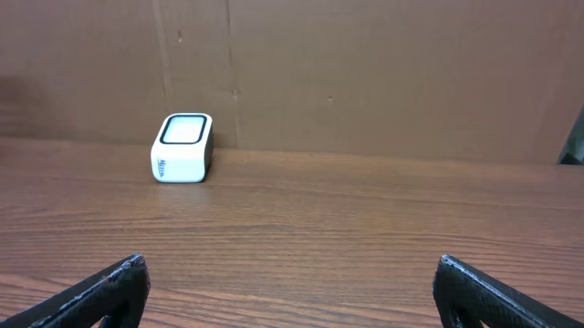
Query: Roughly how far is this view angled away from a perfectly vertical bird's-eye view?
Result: Roughly 64 deg.
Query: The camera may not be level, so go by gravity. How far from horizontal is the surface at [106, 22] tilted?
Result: Roughly 90 deg.
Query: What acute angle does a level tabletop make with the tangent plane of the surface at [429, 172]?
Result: Roughly 0 deg.
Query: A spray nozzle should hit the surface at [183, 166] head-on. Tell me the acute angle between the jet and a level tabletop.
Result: Roughly 1 deg.
